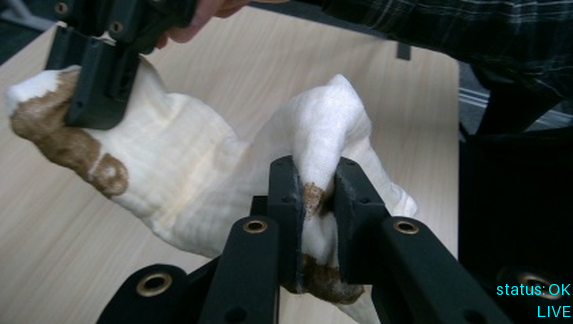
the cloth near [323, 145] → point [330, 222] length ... 2.5 cm
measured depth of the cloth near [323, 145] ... 9.9 cm
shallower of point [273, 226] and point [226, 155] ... Point [273, 226]
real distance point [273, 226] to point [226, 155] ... 9.9 cm
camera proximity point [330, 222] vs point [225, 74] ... Point [330, 222]
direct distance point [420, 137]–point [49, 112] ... 36.0 cm
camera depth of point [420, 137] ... 36.4 cm
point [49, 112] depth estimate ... 12.3 cm
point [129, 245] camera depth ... 27.5 cm
